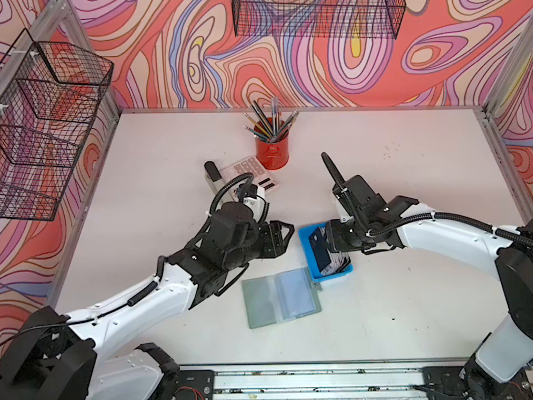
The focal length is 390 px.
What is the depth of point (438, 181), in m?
1.06
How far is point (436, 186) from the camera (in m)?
1.07
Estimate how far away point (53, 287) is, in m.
0.93
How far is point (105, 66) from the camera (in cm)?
86.8
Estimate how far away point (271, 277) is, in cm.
88.8
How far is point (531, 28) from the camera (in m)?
1.05
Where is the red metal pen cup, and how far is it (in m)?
(271, 156), 1.044 m
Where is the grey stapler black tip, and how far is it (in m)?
(209, 166), 1.037 m
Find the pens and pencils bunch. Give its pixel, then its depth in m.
(271, 130), 1.064 m
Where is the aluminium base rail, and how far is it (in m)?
(327, 387), 0.761 m
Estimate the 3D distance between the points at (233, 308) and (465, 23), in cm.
93.4
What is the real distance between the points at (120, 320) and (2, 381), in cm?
12.6
